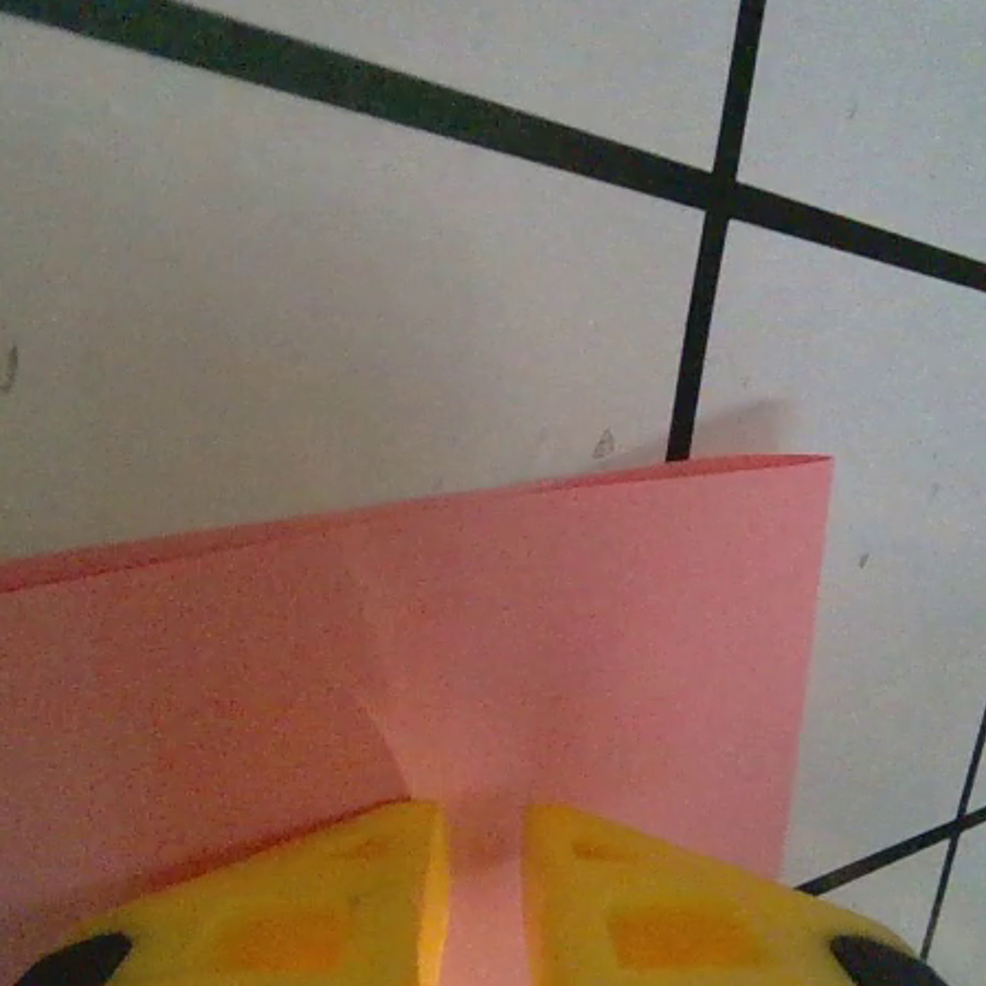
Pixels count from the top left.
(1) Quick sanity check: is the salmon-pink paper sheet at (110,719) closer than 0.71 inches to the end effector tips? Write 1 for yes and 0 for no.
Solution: 0
